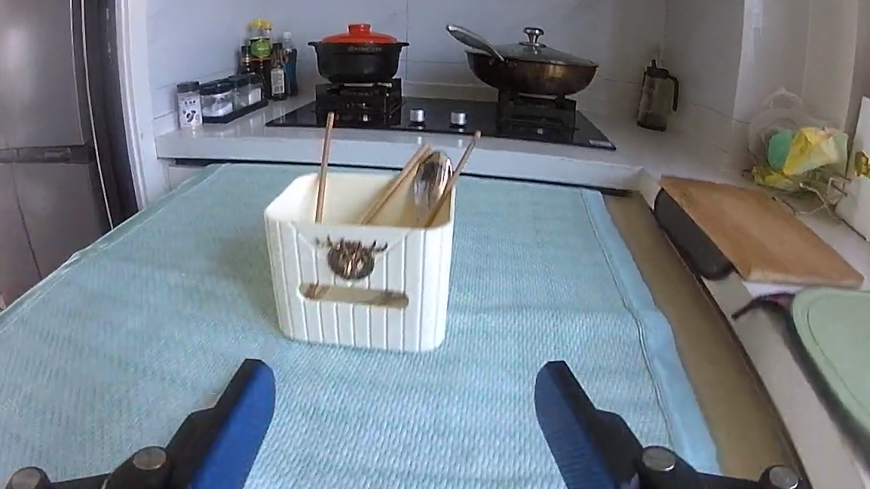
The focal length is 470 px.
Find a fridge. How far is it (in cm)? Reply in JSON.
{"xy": [26, 53], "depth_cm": 83.1}
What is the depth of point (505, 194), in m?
0.768
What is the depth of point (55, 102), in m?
0.870
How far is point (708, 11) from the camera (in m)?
0.814
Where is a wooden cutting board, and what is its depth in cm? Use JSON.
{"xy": [764, 240], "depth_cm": 44.5}
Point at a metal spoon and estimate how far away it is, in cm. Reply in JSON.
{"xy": [433, 176], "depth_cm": 44.7}
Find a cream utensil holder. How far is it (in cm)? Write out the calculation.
Pixel: (353, 285)
Opposite edges: (268, 253), (449, 266)
Size in pixels = √((449 - 268)² + (266 - 253)²) = 181 px
Real size ≈ 15.3 cm
Depth = focal length · real size / size in pixels = 470 · 15.3 / 181 = 39.7 cm
